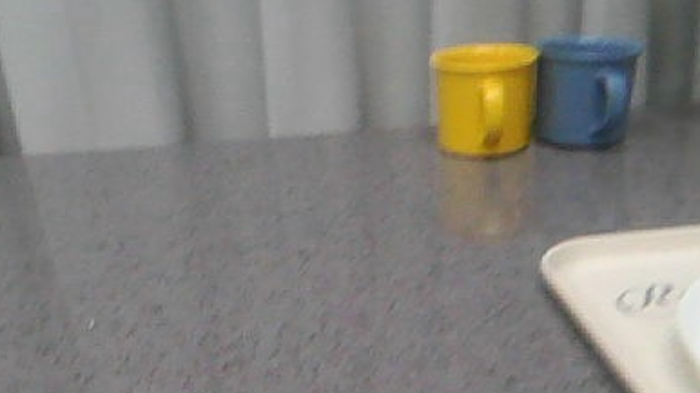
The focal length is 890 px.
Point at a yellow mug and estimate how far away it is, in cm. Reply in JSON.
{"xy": [485, 82], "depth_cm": 60.6}
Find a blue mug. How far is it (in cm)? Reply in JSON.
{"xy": [586, 73], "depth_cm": 61.2}
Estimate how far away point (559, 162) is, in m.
0.616
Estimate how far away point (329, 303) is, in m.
0.438
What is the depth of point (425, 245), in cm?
49.8
